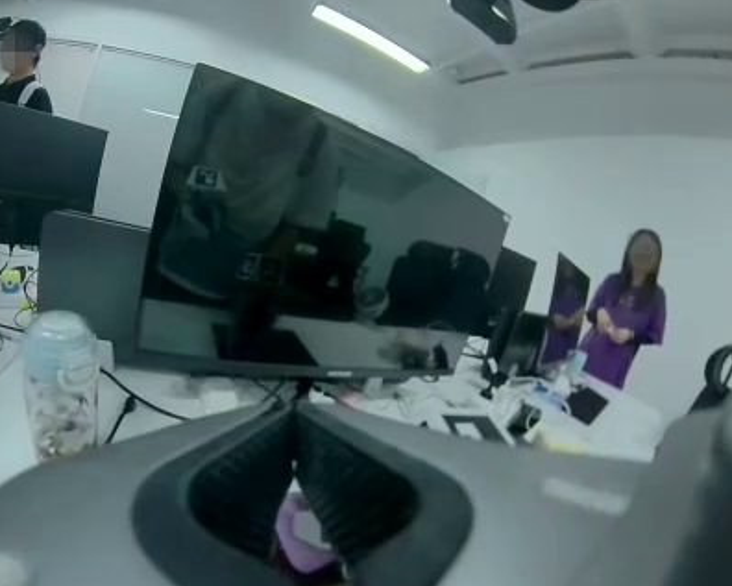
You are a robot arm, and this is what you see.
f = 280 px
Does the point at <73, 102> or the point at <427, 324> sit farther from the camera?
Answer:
the point at <73, 102>
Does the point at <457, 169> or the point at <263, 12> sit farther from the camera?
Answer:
the point at <457, 169>
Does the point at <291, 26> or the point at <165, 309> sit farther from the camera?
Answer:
the point at <291, 26>
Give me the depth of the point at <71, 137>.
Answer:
0.41 m
